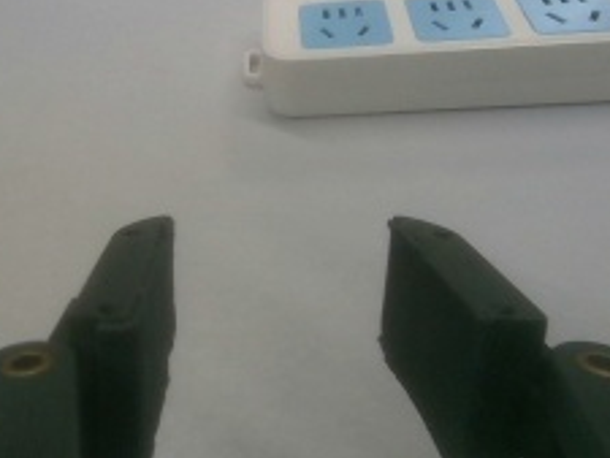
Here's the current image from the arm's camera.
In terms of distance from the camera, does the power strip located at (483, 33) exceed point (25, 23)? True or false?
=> False
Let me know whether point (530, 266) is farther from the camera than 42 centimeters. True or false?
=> False
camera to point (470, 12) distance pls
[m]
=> 0.236 meters
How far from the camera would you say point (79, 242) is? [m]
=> 0.197 meters
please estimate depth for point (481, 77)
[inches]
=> 9.0 inches
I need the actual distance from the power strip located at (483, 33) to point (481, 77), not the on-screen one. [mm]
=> 15 millimeters
